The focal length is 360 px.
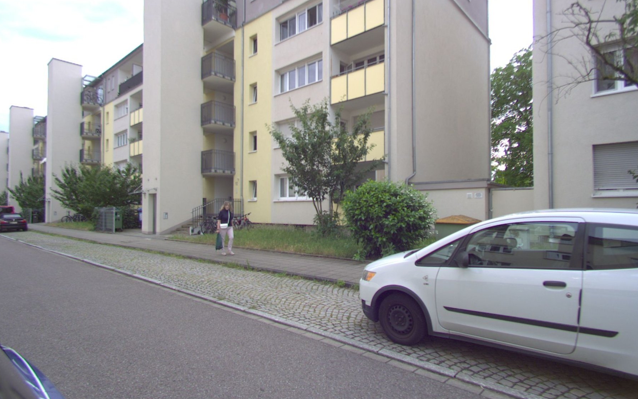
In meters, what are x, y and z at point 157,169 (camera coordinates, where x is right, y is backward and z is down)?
(-8.88, -19.52, -1.62)

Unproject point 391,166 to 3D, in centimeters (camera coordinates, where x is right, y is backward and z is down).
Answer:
(292, -1431, -129)

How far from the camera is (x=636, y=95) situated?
31.1 feet

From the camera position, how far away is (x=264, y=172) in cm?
1964

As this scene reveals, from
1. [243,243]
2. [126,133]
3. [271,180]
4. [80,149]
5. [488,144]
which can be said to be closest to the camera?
[243,243]

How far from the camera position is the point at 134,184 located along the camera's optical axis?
2779 centimetres

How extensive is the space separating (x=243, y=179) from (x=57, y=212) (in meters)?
26.6

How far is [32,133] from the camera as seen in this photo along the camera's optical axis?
53.5 meters

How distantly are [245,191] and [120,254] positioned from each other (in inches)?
350

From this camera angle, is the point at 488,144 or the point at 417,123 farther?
the point at 488,144

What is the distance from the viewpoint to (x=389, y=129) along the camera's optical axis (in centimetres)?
1440

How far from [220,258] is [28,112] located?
60707 millimetres

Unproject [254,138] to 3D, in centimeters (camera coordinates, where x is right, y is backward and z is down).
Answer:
(-386, -2127, -356)

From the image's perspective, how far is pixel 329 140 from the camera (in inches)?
455

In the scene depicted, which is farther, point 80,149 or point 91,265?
point 80,149

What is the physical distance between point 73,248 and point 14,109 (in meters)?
52.8

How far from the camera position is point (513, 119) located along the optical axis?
34.6 m

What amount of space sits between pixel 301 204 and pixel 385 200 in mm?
9147

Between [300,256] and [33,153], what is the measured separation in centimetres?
6029

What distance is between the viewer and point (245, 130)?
2086 centimetres

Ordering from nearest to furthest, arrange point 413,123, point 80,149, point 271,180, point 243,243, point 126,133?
1. point 243,243
2. point 413,123
3. point 271,180
4. point 126,133
5. point 80,149

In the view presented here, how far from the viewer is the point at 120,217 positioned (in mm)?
21979

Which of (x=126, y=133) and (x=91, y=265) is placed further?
(x=126, y=133)
